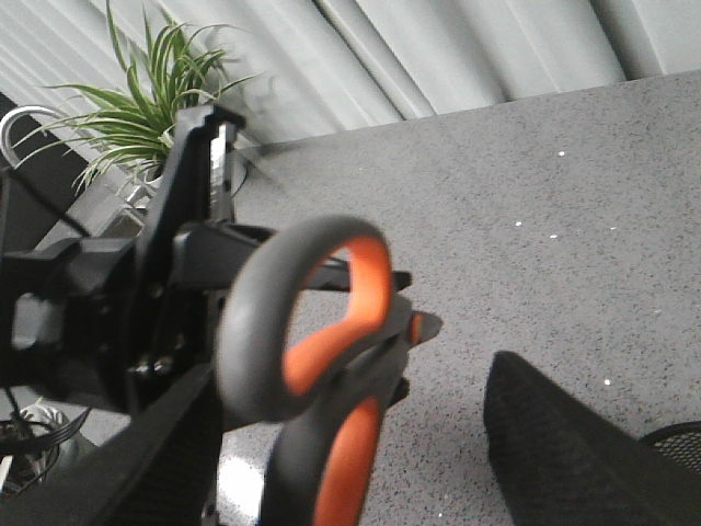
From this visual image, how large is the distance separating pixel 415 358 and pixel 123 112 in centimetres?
79.7

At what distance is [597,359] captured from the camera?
1.312ft

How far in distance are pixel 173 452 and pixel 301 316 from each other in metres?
0.59

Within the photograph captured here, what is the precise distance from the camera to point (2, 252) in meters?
0.17

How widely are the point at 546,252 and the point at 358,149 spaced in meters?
0.45

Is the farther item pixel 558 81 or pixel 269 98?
pixel 269 98

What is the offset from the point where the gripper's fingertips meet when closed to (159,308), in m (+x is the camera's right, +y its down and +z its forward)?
(-0.070, -0.012, 0.073)

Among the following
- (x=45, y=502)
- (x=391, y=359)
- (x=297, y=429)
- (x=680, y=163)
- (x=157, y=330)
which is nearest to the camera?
(x=45, y=502)

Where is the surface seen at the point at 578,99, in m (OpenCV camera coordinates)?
(0.252, -0.171, 0.608)

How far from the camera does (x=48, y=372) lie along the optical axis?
18.3cm

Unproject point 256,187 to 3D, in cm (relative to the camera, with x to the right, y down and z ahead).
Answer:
(-19.3, -12.5, 105.6)

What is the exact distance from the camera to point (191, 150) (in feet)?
0.65

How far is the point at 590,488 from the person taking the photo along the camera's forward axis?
70mm

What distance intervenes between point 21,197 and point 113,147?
3.053 feet

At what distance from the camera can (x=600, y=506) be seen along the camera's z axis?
0.07 m

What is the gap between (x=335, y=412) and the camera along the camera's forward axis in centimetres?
10.2

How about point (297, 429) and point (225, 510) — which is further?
point (225, 510)

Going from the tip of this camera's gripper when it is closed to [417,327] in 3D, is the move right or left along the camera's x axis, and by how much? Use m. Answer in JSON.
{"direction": "right", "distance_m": 0.019}

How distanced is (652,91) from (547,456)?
565mm

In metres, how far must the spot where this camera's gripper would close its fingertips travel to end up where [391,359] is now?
0.02

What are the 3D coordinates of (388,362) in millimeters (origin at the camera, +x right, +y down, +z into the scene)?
(8, 26, 128)

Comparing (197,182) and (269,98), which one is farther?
(269,98)

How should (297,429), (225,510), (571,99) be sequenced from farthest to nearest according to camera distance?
1. (571,99)
2. (225,510)
3. (297,429)

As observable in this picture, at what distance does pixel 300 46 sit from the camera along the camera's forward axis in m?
0.83

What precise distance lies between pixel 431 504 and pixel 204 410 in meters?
0.36

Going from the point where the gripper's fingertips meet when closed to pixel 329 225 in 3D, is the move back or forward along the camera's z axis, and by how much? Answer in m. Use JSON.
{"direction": "back", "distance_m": 0.020}

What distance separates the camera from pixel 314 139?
1.02 metres
